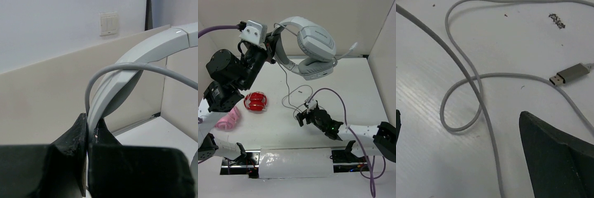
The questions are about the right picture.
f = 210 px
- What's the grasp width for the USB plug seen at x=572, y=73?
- 16 mm.
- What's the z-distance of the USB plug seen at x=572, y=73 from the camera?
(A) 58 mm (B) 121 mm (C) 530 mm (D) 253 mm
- D
